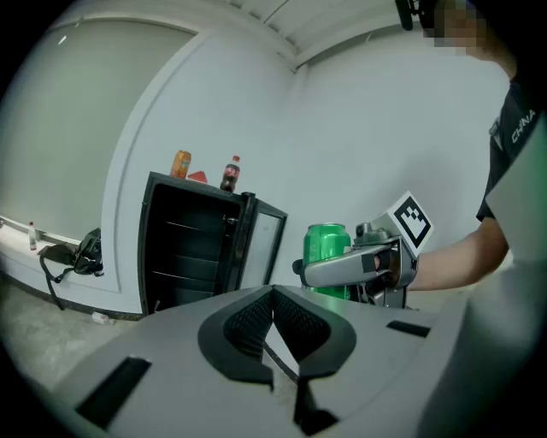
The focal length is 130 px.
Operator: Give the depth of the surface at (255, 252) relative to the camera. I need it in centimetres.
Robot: 63.1 centimetres
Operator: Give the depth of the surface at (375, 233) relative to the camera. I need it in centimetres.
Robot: 14.3 centimetres
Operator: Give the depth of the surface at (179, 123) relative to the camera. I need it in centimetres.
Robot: 55.5 centimetres
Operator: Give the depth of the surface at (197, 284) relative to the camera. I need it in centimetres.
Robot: 68.5 centimetres
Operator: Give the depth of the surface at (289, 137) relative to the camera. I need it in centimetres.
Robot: 85.4 centimetres
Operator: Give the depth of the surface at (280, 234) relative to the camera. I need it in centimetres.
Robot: 77.3 centimetres
